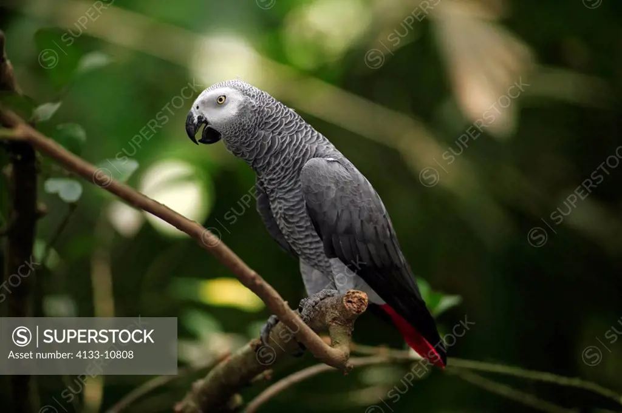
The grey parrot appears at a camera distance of 68.2 centimetres.
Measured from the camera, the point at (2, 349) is 69.5 centimetres away.
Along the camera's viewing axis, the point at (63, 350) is 70.6 centimetres out.
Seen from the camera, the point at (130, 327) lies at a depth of 71.5 centimetres.
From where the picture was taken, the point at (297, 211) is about 70.4 centimetres away.
